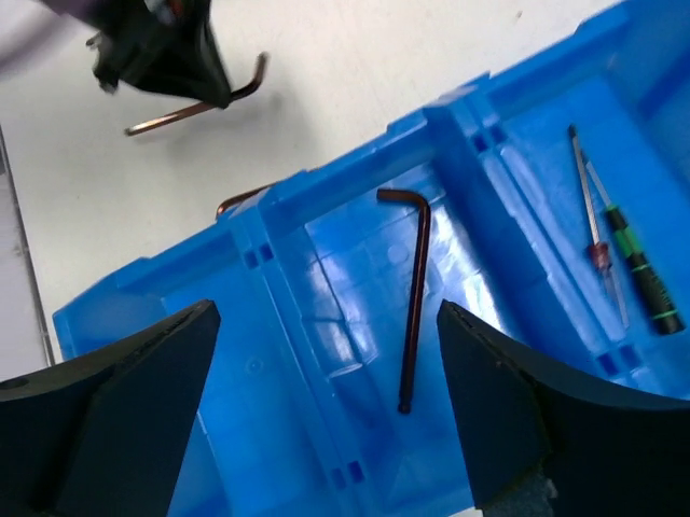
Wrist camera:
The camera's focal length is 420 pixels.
Input: Scanning the image left to right, which of the brown hex key at 386,194 or the green-handled screwdriver at 660,306 would the arm reach last?
A: the green-handled screwdriver B: the brown hex key
Output: A
Input: If the wrist rolled 180 degrees so the camera is upside down, would the brown hex key at 386,194 show up to the left or right of the green-handled screwdriver at 660,306?
A: left B: right
Output: B
Input: Turn the image a quarter turn anticlockwise: which of the brown hex key at 386,194 or the green-handled screwdriver at 660,306 is then nearer the left-hand edge?
A: the brown hex key B: the green-handled screwdriver
Output: A
